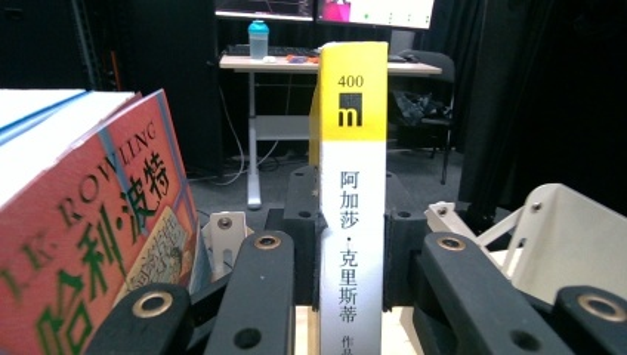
### pixel (392, 200) or pixel (185, 80) nearer to camera
Pixel (392, 200) is nearer.

### how far is pixel (348, 210) from pixel (176, 22) in real life
[feet] A rough figure will do.
Roughly 6 feet.

### Is pixel (348, 210) more in the foreground than pixel (210, 105)? Answer yes or no.
yes

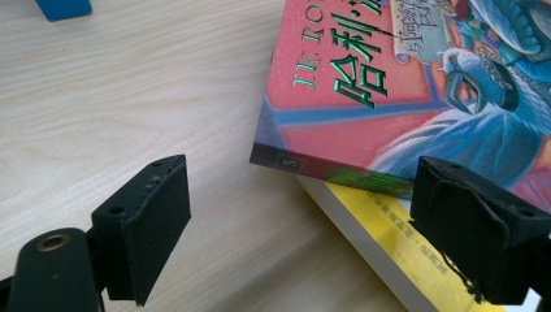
### pixel (239, 222) or pixel (369, 216) nearer to camera
Pixel (369, 216) is nearer.

### Is pixel (252, 194) more in the foreground than pixel (293, 159)? Answer yes or no.
no

